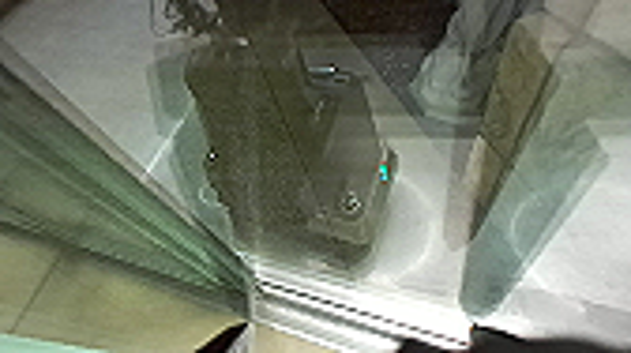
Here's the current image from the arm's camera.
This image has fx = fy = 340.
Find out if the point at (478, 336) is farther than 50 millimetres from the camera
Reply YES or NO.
YES
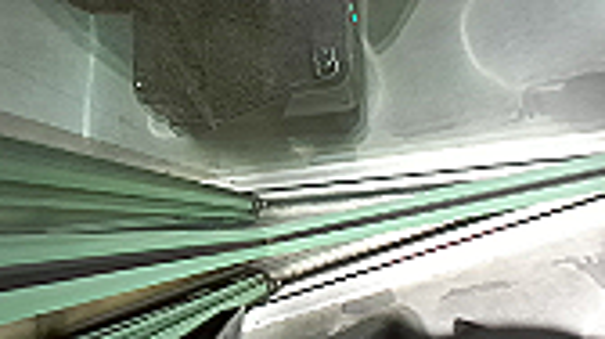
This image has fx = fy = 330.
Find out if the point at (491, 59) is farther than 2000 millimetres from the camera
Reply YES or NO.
NO
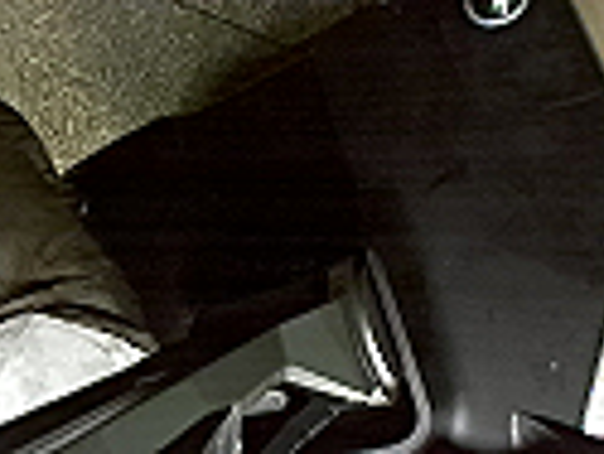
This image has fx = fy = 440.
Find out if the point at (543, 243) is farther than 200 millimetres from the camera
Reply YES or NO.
YES
